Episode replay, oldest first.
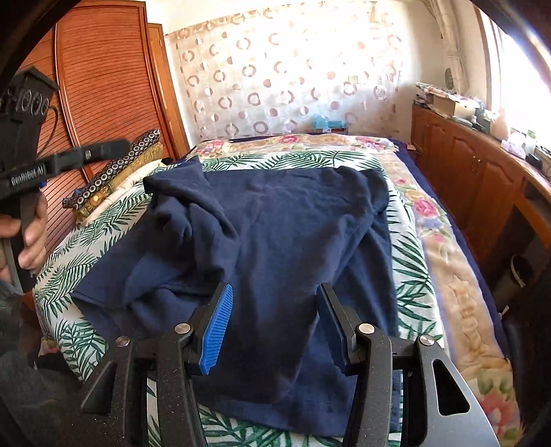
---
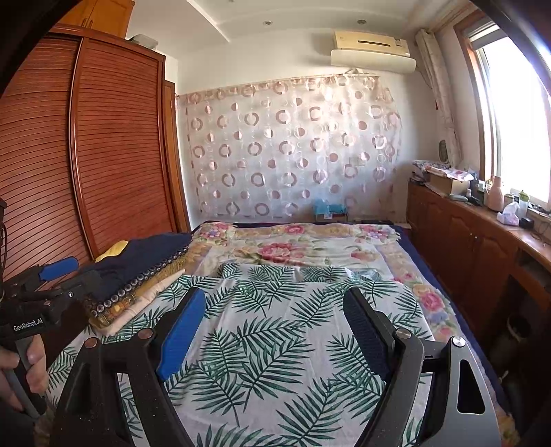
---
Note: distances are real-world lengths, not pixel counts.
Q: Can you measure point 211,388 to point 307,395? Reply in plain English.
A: It's about 12.3 centimeters.
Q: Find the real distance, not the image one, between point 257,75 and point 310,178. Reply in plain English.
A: Estimated: 118.0 centimeters.
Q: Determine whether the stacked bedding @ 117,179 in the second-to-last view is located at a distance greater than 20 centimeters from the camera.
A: Yep.
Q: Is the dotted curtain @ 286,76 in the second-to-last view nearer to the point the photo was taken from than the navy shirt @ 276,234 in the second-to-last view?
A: Nope.
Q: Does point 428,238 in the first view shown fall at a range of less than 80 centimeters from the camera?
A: Yep.
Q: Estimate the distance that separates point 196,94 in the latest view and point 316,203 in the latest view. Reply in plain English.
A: It comes to 172.0 centimeters.
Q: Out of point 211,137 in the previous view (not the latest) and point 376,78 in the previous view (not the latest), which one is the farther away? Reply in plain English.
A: Farther: point 211,137 in the previous view (not the latest)
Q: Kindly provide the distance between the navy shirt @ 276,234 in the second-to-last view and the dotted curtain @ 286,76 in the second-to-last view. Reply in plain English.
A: Roughly 199.2 centimeters in a straight line.
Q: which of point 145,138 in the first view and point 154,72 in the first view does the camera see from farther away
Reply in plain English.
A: I think point 154,72 in the first view.
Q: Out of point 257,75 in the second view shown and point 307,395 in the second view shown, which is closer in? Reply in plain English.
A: Point 307,395 in the second view shown is nearer.
